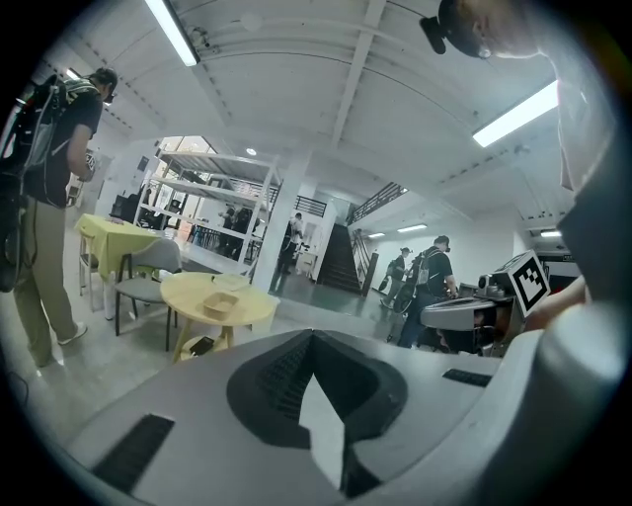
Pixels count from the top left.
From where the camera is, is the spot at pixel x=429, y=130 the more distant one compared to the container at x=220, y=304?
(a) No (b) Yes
(b) Yes
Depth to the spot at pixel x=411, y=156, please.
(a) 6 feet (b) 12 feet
(a) 6 feet
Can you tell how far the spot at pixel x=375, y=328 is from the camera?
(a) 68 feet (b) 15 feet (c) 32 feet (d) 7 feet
(d) 7 feet
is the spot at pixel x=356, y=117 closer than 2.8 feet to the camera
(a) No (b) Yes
(a) No
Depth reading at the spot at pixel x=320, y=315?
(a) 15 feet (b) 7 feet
(b) 7 feet
